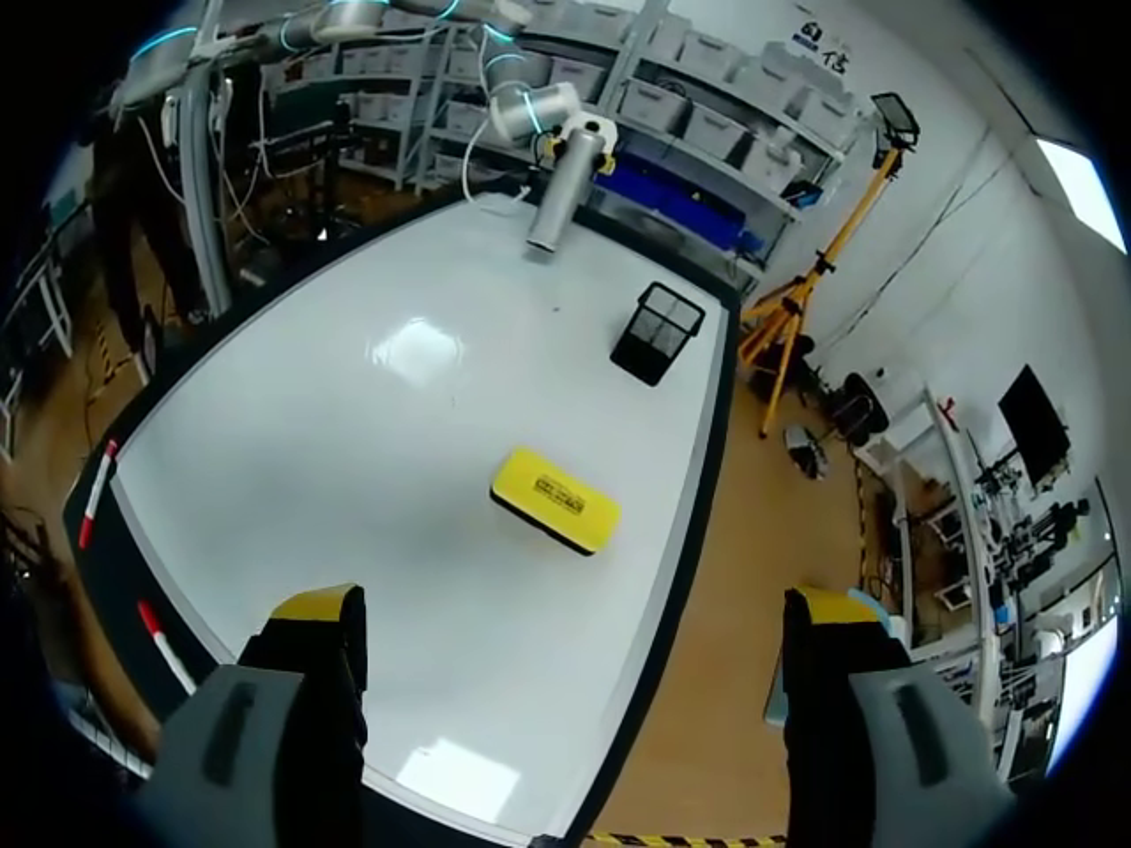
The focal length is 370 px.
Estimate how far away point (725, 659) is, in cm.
104.6
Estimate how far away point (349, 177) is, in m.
2.18
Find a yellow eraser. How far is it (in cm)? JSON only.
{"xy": [532, 486], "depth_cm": 31.2}
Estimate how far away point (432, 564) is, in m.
0.27
